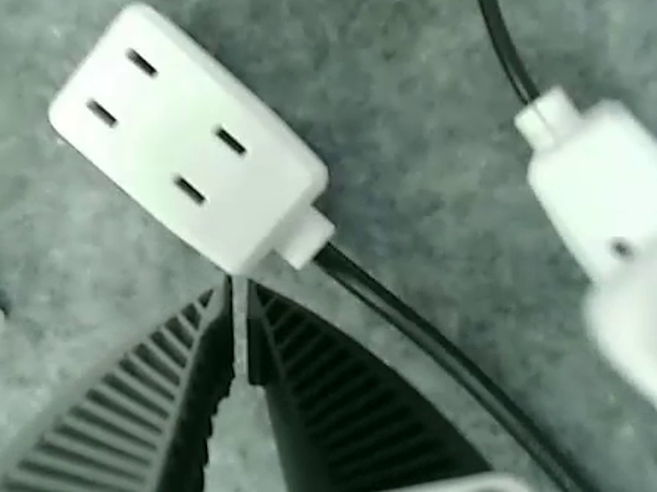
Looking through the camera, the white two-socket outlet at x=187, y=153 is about 0.112 metres away.
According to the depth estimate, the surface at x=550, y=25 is 0.109 metres from the camera.
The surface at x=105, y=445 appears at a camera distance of 0.089 metres.
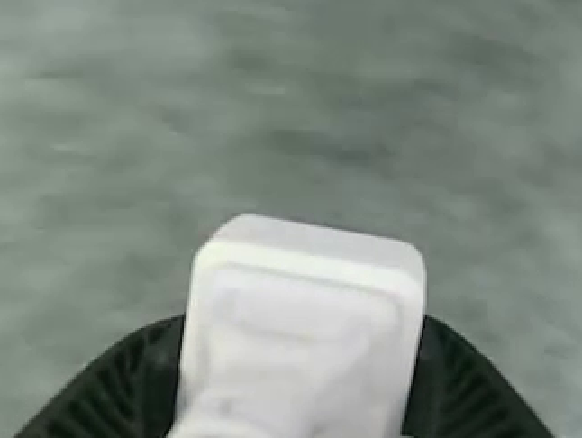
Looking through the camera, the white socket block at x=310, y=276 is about 0.113 metres away.
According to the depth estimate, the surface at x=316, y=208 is 0.173 metres from the camera.
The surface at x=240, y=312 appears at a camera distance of 0.115 metres.
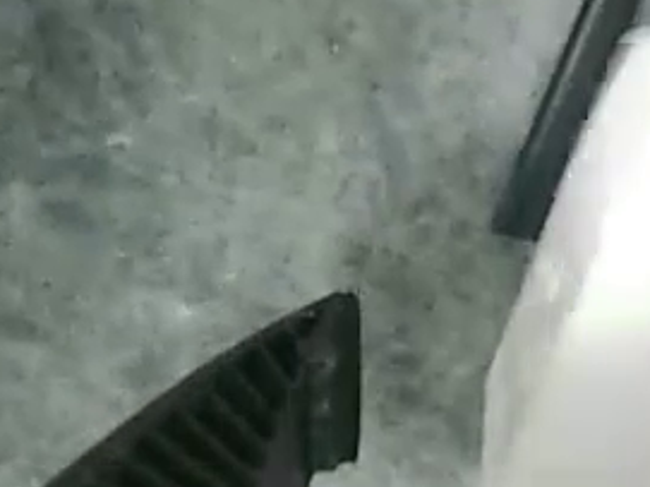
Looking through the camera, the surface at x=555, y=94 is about 0.122 metres away.
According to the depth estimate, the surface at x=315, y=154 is 0.129 metres from the camera.
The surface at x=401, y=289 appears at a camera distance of 0.134 metres.
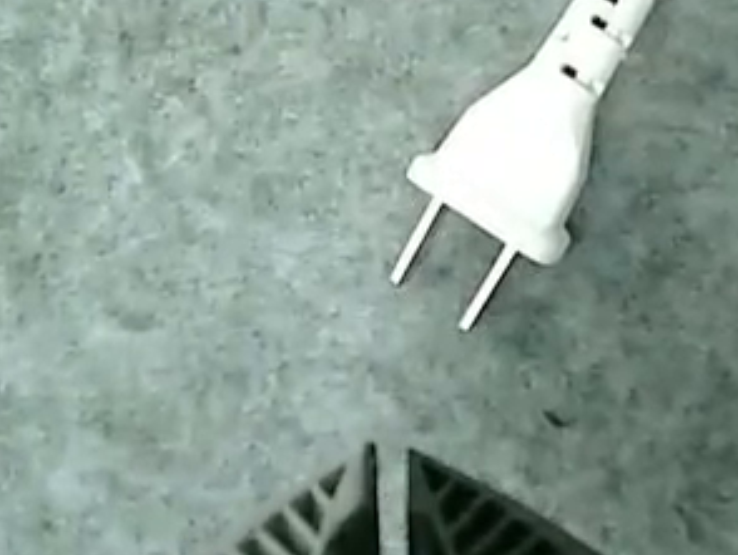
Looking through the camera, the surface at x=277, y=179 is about 0.155 metres away.
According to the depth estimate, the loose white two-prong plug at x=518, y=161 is 0.133 metres from the camera.
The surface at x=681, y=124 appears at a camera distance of 0.141 metres.
